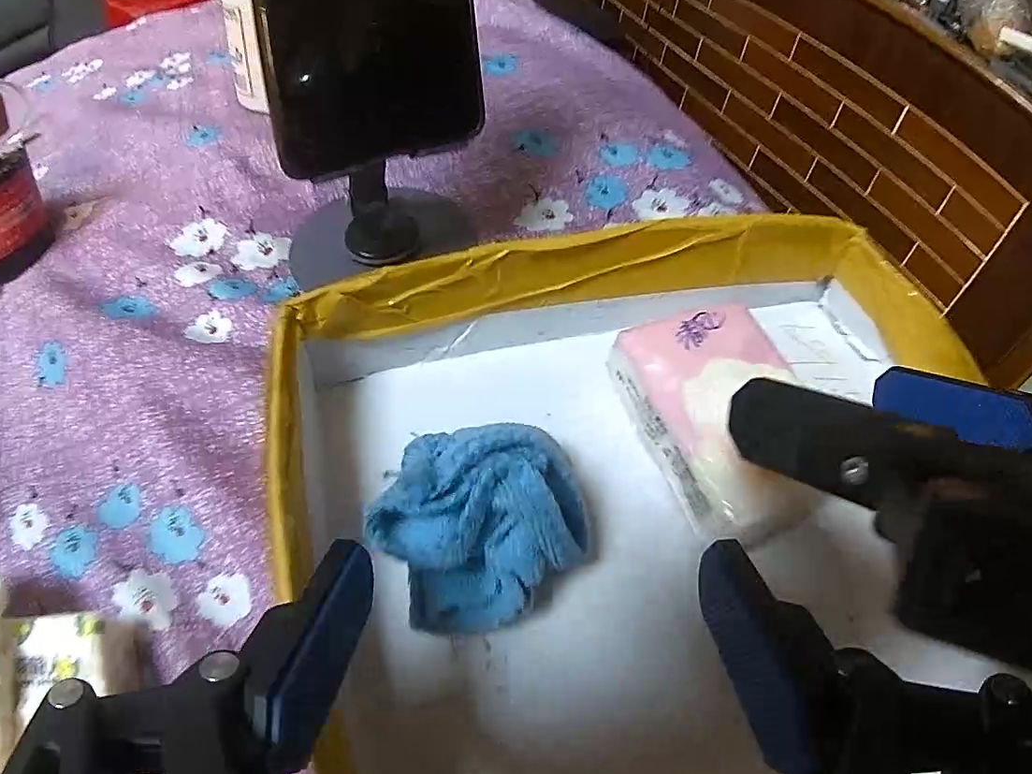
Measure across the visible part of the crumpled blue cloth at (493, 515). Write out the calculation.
Physical span ≈ 5.0 cm
Endpoints: (404, 563), (575, 472)
Span in the image = √((575 − 404)² + (563 − 472)²) = 194 px
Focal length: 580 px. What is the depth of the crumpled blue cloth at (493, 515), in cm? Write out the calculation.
Depth = focal length × physical span ÷ span in the image = 580 × 5.0 ÷ 194 = 14.9 cm
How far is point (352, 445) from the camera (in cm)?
18.0
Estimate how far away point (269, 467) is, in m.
0.135
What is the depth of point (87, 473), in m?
0.159
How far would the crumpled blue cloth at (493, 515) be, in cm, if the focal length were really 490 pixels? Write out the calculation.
Depth = focal length × physical span ÷ span in the image = 490 × 5.0 ÷ 194 = 12.6 cm
